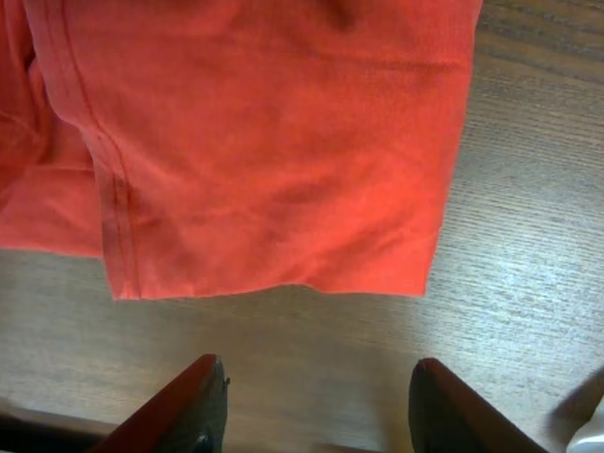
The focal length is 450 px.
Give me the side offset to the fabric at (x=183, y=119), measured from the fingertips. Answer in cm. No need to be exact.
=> Left: 6 centimetres
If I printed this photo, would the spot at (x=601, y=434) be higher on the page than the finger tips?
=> No
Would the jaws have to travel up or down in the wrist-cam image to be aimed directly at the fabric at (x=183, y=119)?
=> Up
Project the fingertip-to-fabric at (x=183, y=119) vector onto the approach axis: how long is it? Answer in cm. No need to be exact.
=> ~13 centimetres
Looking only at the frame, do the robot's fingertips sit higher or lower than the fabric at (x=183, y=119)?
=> Lower
